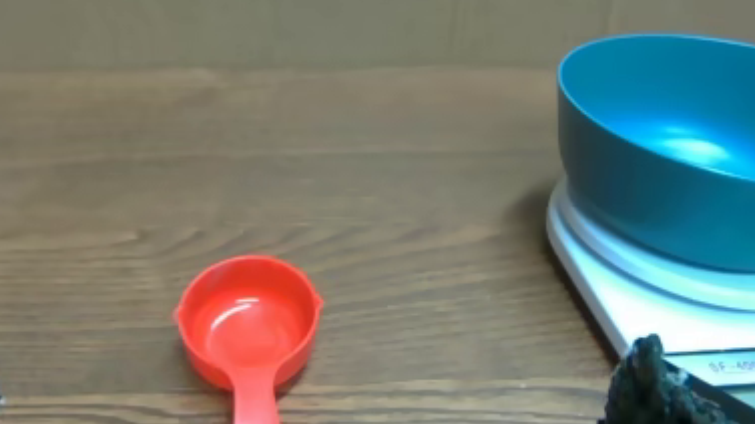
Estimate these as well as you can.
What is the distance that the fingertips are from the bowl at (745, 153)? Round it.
roughly 39 cm
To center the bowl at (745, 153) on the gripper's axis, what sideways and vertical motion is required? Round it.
26 cm to the right, 10 cm down
